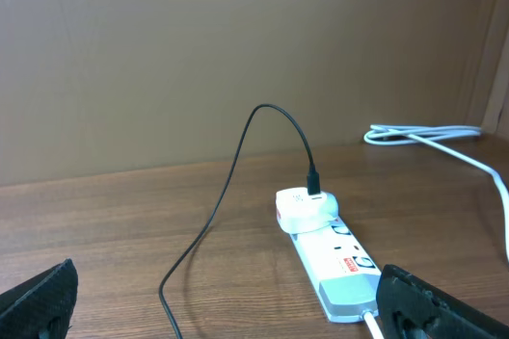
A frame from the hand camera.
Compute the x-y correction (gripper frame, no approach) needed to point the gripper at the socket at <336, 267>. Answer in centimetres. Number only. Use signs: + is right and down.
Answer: +10.6, +14.6
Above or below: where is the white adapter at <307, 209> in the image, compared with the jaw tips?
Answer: Above.
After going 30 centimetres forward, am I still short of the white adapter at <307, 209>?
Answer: No.
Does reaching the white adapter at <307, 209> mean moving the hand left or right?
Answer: right
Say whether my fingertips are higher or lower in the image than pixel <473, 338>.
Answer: Higher.
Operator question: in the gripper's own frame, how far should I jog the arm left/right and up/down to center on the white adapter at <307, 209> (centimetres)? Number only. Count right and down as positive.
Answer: +8.8, +12.0
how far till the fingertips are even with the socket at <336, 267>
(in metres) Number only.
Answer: 0.164
